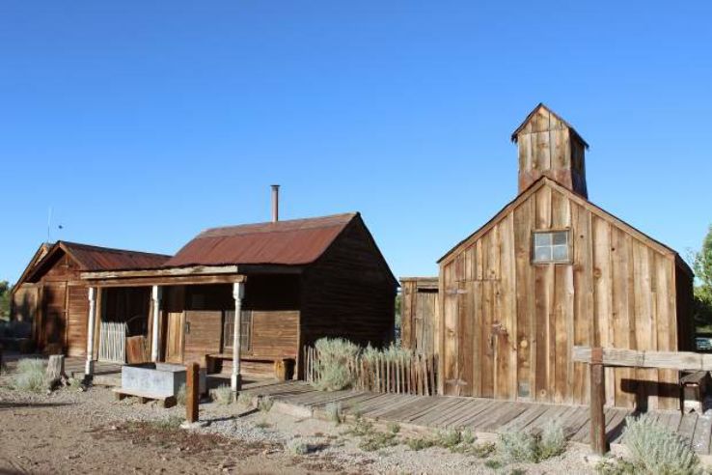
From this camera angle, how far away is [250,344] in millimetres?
17000

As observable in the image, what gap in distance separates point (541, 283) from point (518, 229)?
47.0 inches

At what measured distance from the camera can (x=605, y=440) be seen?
8.18m

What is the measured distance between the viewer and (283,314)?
54.0 feet

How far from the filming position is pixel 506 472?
7.83 meters

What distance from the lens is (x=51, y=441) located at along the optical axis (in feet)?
32.8

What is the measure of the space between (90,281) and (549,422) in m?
13.7

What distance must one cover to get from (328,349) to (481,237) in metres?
4.64

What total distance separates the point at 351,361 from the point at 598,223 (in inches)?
242

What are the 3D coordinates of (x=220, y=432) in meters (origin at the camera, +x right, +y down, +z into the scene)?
(-2.39, 3.43, 10.56)

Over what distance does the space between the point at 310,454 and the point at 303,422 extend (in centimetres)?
209

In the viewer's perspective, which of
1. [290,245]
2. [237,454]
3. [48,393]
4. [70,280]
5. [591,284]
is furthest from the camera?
[70,280]

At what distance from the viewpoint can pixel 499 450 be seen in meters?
8.44

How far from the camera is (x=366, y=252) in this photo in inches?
765

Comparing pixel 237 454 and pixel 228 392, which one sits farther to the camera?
pixel 228 392

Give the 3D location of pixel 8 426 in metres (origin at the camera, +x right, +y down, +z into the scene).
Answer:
(-6.45, 3.50, 11.12)

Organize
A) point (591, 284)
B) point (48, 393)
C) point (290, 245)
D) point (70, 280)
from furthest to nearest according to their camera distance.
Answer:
point (70, 280)
point (290, 245)
point (48, 393)
point (591, 284)

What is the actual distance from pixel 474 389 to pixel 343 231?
7.21m

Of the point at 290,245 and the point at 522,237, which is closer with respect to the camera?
the point at 522,237

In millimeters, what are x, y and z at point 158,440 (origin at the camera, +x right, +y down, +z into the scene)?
(-3306, 3403, 10039)

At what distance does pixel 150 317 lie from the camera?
1975 cm

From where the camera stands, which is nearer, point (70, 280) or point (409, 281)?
point (409, 281)

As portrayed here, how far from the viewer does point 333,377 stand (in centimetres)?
1360
